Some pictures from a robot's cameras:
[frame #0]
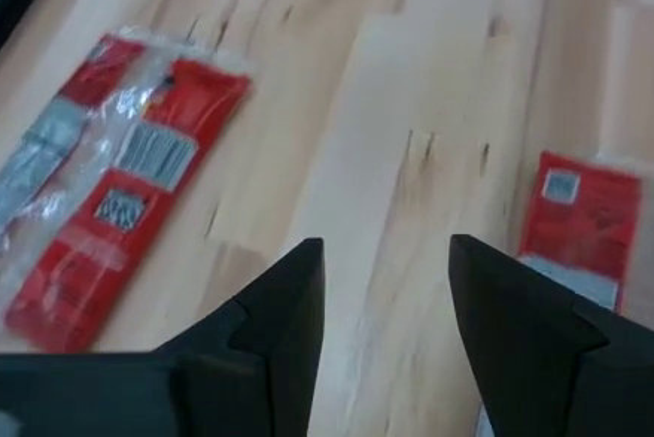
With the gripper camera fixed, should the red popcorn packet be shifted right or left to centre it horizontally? right
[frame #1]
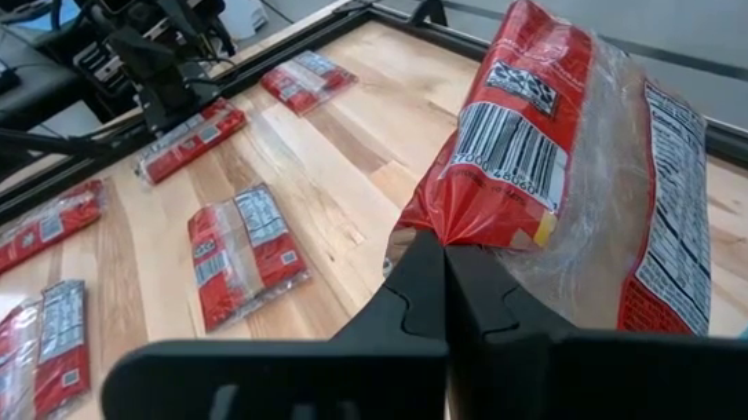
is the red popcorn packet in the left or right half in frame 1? left
